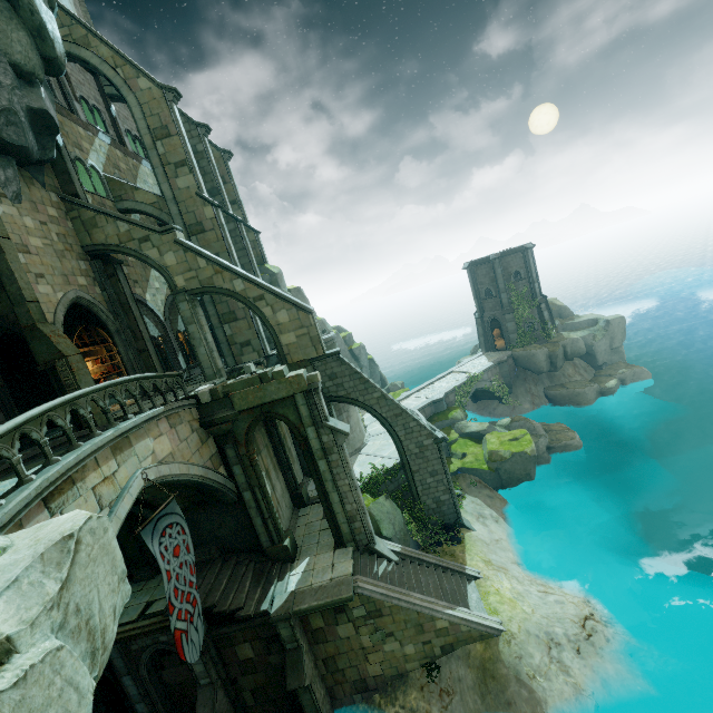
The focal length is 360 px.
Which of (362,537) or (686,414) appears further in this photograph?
(686,414)

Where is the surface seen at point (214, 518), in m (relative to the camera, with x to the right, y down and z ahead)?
(-6.13, 6.99, 15.38)

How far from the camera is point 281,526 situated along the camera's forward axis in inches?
602

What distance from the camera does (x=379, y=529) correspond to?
1725cm

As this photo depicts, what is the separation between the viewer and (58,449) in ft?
37.9

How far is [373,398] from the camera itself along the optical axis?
18188 millimetres

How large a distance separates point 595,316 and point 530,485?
23.3 meters

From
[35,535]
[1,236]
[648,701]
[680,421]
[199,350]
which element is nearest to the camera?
[35,535]

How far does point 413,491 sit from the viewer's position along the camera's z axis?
19.1m

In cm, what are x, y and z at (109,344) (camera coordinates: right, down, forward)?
(-1503, -71, 2172)

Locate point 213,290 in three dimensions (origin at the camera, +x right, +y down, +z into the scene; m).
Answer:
(-6.95, -3.22, 17.30)

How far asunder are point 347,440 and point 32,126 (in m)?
21.6

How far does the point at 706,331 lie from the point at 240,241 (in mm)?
77142

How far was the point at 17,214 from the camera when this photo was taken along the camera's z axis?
1397 cm

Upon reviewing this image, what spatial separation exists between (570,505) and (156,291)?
29.0 m

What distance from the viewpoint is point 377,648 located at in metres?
13.5

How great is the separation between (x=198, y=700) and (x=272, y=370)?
11.9 meters

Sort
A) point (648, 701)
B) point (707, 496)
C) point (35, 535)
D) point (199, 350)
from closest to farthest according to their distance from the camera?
point (35, 535) < point (648, 701) < point (199, 350) < point (707, 496)

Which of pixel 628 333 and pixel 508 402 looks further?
pixel 628 333

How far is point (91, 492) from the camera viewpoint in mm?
8477

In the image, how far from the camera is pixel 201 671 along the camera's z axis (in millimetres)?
12719

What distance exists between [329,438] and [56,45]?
1933 centimetres

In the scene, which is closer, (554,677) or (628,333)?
(554,677)
